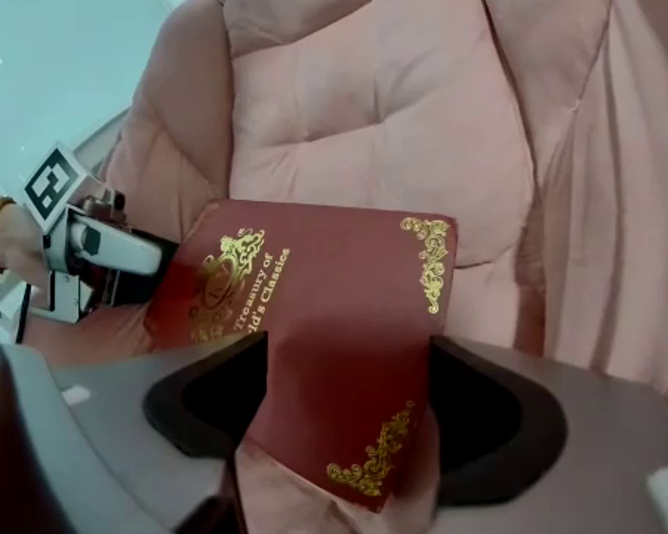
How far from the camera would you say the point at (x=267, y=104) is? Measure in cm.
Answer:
22.7cm
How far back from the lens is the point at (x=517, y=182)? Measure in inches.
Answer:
4.1in
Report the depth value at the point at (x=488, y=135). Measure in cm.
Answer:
10.8cm
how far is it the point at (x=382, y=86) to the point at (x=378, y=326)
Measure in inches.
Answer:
7.4in
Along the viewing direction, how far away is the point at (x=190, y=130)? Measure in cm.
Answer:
25.6cm
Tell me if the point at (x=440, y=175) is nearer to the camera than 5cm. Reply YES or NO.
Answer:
NO
